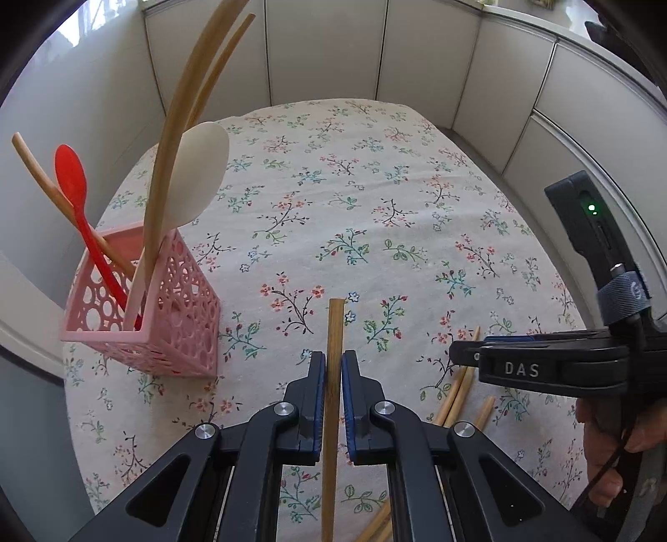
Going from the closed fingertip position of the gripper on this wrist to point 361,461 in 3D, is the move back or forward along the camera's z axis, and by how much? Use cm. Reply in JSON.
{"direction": "back", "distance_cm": 6.5}

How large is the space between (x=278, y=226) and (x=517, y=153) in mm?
915

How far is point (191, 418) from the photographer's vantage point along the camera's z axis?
0.158 meters

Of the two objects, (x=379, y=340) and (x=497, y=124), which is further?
(x=497, y=124)

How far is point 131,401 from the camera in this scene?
0.155m

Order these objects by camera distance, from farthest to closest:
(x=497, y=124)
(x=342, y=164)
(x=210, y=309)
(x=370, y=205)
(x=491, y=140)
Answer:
(x=491, y=140) > (x=497, y=124) > (x=342, y=164) > (x=370, y=205) > (x=210, y=309)

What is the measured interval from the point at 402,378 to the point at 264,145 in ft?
1.209

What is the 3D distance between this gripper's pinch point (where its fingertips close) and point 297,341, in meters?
0.072

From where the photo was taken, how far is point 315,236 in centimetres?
25.0

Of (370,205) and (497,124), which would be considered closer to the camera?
(370,205)

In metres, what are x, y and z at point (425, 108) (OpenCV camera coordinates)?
(0.387, -0.790, 0.839)

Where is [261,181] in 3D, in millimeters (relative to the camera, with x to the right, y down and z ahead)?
(-94, -143, 297)

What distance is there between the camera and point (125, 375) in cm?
16.5

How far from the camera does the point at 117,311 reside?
5.33 inches

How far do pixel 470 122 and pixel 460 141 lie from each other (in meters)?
0.132

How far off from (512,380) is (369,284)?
148 millimetres

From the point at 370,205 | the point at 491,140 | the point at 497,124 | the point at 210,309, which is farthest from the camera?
the point at 491,140

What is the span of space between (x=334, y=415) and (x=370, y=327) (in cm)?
10.0

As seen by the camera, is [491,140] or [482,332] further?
[491,140]

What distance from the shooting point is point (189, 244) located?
0.242 metres

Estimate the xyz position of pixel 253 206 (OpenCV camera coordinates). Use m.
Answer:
(-0.093, -0.099, 0.274)

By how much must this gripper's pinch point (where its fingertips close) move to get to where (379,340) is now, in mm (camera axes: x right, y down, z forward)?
(35, 3, 70)

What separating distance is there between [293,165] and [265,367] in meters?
0.265

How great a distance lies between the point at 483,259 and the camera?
246mm

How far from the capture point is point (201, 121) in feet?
2.312

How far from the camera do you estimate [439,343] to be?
0.201 metres

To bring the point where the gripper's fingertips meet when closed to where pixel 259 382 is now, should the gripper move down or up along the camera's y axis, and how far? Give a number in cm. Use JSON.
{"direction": "down", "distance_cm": 3.2}
